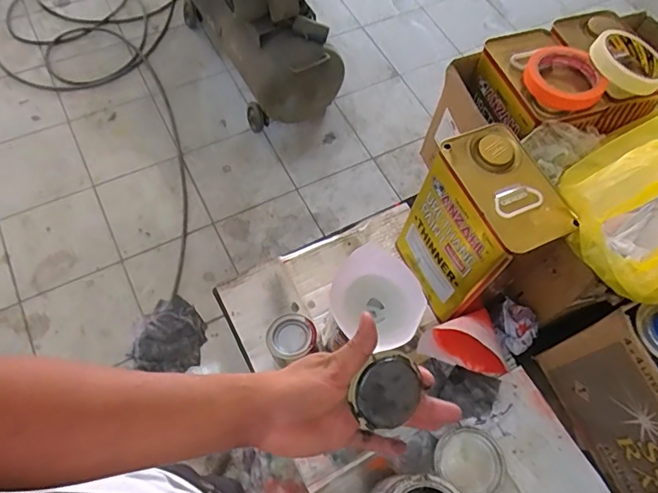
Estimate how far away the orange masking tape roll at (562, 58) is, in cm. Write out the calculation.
Opposite edges: (522, 81), (608, 81)
True size ≈ 11.1 cm
Apparent size = 608 - 522 = 86 px
Focal length ≈ 490 px
Distance = focal length * true size / apparent size = 490 * 11.1 / 86 = 63.2 cm
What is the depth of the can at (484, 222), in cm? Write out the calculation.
Opposite edges: (404, 262), (536, 163)
True size ≈ 22.9 cm
Apparent size = sqrt((536 - 404)^2 + (262 - 163)^2) = 165 px
Distance = focal length * true size / apparent size = 490 * 22.9 / 165 = 68.0 cm
